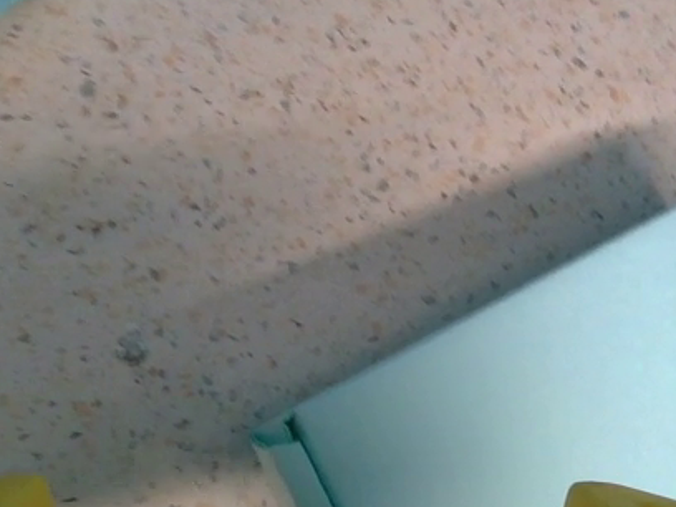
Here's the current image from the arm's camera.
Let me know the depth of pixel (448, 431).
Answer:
approximately 137 mm
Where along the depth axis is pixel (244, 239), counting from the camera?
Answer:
approximately 173 mm
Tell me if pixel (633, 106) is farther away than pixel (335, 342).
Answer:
yes
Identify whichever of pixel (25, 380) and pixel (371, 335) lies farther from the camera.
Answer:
pixel (371, 335)
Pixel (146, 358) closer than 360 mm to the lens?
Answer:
yes
